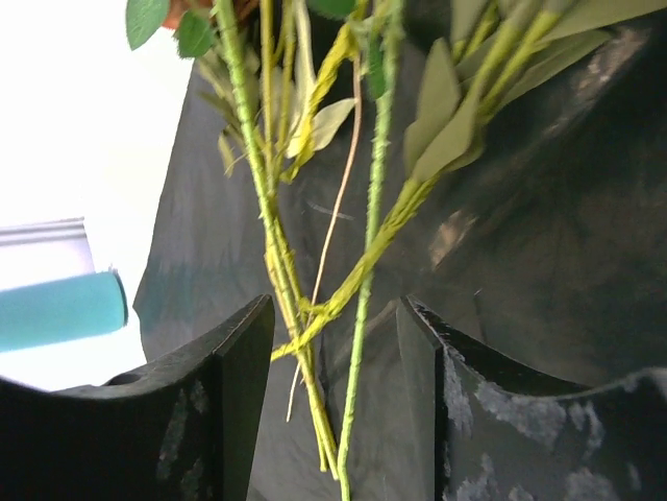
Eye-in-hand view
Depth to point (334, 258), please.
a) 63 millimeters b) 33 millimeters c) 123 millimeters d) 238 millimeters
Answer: d)
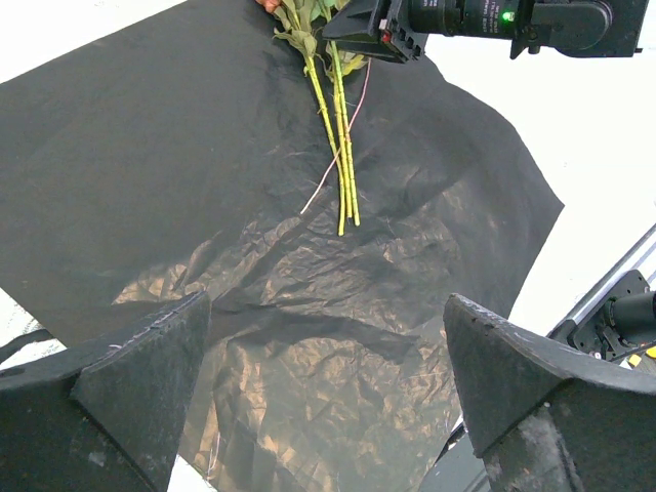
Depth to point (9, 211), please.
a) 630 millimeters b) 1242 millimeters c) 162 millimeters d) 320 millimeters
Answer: d)
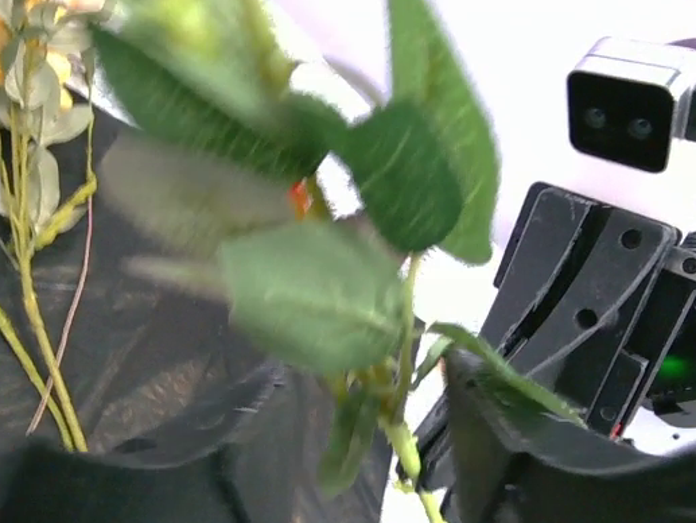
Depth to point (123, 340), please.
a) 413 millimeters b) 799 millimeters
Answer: a)
